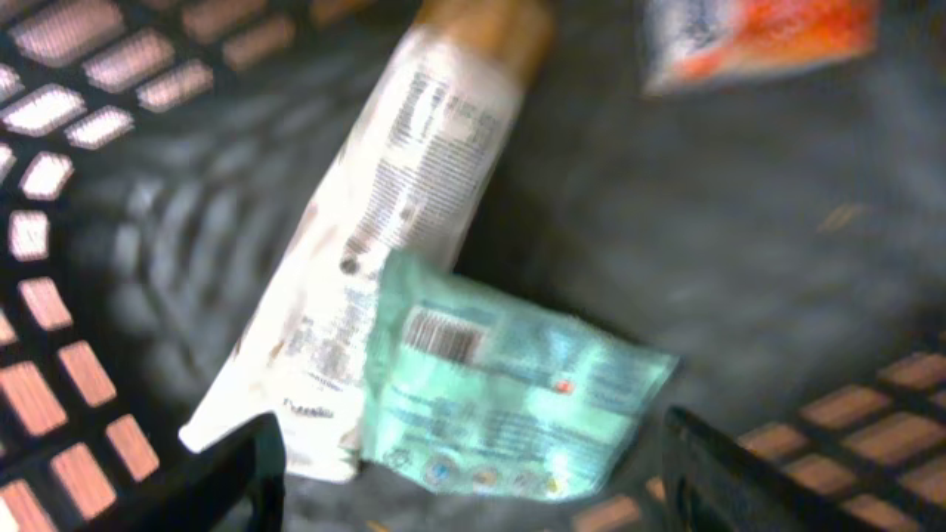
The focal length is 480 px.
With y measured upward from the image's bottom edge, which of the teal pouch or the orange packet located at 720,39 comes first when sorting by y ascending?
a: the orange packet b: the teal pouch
b
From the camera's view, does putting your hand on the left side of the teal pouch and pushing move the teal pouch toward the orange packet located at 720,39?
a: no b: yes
b
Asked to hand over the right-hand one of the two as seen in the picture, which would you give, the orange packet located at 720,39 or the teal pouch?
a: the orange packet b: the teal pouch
a
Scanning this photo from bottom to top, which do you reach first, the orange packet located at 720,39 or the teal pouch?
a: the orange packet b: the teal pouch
b
